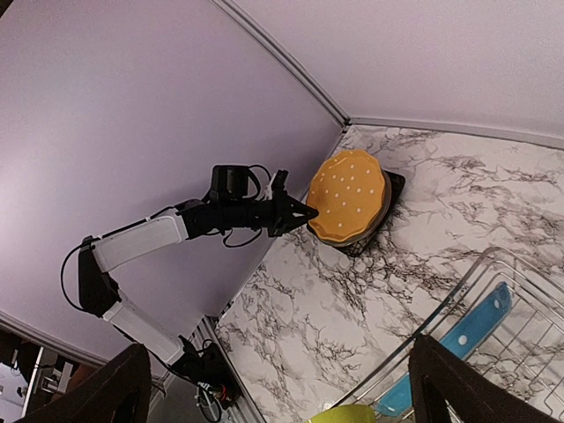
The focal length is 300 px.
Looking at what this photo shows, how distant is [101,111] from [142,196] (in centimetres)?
23.1

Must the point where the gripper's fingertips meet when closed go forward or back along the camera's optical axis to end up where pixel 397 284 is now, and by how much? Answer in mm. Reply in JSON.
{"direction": "forward", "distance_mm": 390}

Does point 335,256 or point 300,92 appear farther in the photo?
point 300,92

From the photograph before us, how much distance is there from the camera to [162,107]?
0.672 metres

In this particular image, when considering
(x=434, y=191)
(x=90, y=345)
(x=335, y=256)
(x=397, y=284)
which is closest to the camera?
(x=397, y=284)

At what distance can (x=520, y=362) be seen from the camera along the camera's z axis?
0.270 metres

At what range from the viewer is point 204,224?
1.810 feet

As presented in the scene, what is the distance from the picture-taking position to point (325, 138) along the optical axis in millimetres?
906

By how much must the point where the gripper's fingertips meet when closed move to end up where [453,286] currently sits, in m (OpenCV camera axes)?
(0.273, 0.068, 0.310)

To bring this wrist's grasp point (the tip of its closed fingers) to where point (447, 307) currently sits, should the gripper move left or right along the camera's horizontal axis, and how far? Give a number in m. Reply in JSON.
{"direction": "right", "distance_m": 0.259}

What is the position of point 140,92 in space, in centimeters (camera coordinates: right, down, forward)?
(-31.9, -27.8, 63.8)

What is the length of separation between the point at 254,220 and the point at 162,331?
301 mm

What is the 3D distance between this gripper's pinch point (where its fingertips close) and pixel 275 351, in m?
0.563

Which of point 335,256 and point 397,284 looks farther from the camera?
point 335,256

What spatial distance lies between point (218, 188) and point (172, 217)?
4.09 inches

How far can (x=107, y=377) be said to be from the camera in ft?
0.221

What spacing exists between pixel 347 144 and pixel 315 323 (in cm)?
47.7

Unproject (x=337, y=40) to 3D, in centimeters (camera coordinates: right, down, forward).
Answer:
(13.5, -36.6, 58.4)

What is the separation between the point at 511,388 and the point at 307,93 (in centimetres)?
83.7

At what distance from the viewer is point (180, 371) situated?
0.584m

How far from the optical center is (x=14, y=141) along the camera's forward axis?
1.685 feet

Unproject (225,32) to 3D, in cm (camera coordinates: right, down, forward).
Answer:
(-12.9, -45.8, 68.9)

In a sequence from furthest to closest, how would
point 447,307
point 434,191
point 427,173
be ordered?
point 427,173, point 434,191, point 447,307

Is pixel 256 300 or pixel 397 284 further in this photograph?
pixel 256 300

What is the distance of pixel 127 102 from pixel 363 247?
614 mm

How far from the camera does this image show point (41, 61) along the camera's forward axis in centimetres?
49.9

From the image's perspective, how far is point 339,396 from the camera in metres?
0.440
